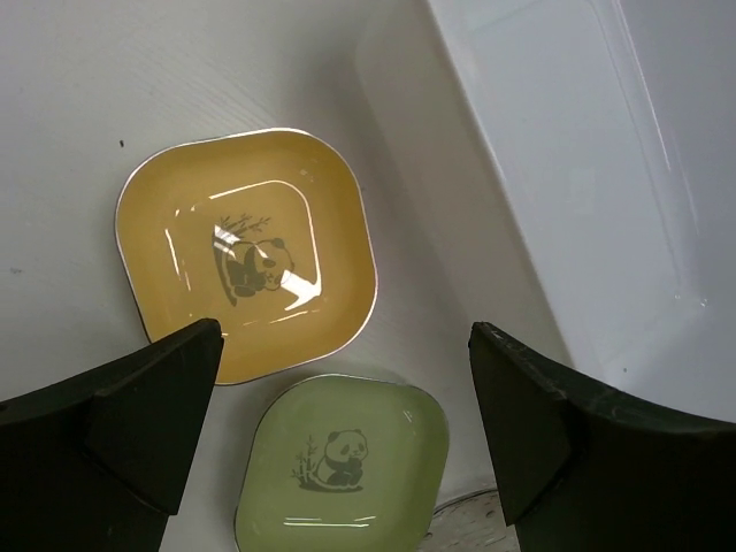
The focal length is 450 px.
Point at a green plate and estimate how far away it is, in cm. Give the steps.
Pixel: (349, 454)
Opposite edges: (248, 463), (444, 463)
Apparent span = 444 - 248 = 196 px
Physical span: about 13.9 cm
Depth = focal length * physical span / apparent span = 450 * 13.9 / 196 = 31.9 cm
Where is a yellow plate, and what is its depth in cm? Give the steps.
Pixel: (242, 229)
Opposite edges: (132, 289), (364, 214)
Apparent span = sqrt((364 - 132)^2 + (289 - 214)^2) = 244 px
Physical span: about 14.3 cm
Depth = focal length * physical span / apparent span = 450 * 14.3 / 244 = 26.4 cm
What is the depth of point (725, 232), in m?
0.412
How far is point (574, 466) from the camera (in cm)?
7.5
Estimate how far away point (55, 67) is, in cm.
25.1
